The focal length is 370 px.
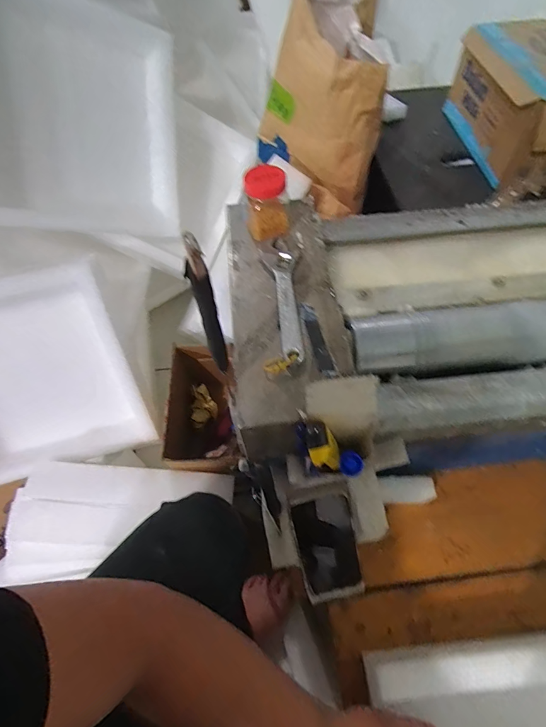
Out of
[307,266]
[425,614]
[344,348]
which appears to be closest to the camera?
[344,348]

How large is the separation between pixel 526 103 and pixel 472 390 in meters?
0.717

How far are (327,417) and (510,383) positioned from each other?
24.5 centimetres

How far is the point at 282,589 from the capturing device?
2.377ft

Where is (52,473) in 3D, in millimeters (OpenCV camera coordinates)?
(-474, 236, 786)

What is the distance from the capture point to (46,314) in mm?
745

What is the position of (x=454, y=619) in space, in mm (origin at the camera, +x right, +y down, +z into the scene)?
(260, 368, 526)

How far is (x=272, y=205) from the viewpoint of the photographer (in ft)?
1.546

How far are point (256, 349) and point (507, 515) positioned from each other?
50.0cm

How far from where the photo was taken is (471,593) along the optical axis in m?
0.540

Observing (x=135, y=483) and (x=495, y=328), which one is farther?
(x=135, y=483)

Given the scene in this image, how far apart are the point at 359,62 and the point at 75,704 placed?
1.161 meters

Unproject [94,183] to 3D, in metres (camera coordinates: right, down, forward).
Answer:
(-0.402, -0.406, 0.824)

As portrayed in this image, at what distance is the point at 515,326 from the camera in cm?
43.1

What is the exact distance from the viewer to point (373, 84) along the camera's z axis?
0.894 meters

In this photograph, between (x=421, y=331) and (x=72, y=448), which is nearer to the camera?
(x=421, y=331)

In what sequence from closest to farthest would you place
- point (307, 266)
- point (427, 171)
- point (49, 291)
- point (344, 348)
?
1. point (344, 348)
2. point (307, 266)
3. point (49, 291)
4. point (427, 171)

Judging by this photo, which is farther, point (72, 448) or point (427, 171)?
point (427, 171)

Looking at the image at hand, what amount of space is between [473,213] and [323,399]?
45.6 cm

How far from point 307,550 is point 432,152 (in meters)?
1.032

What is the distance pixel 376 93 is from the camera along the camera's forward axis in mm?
908

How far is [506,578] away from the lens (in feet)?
1.791

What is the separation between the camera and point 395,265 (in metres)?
0.533
